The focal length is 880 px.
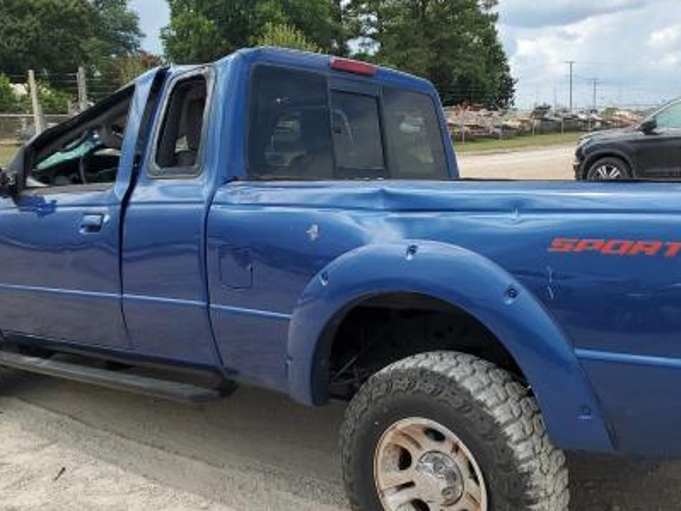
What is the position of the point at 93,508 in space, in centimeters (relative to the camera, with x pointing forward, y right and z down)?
(383, -106, 109)

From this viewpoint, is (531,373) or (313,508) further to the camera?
(313,508)

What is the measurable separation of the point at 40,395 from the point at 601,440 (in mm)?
3920

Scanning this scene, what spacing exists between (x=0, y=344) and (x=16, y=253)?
2.17 feet

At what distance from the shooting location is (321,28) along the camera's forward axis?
64.9 m

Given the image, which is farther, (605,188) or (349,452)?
(349,452)

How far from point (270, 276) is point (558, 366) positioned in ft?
4.11

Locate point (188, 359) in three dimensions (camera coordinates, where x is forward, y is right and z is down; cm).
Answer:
(392, -67, 46)

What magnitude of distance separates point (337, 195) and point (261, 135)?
755 mm

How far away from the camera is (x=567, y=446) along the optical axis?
269 centimetres

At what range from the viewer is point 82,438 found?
4.72m

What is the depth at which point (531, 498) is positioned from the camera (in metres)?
2.69

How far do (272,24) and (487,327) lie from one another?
191ft

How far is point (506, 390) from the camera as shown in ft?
9.21

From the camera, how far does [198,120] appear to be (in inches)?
160

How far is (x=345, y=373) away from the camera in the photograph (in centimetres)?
362

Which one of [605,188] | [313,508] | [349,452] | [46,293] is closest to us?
[605,188]

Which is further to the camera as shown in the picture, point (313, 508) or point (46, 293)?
point (46, 293)

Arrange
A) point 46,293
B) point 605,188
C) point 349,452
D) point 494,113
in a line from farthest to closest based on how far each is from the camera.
point 494,113 → point 46,293 → point 349,452 → point 605,188

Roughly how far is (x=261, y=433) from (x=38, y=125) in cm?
2429

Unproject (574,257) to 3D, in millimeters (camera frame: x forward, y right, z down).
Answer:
(2589, 699, 4)

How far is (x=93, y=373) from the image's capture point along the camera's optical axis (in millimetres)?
4323

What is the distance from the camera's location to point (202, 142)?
3.86 meters
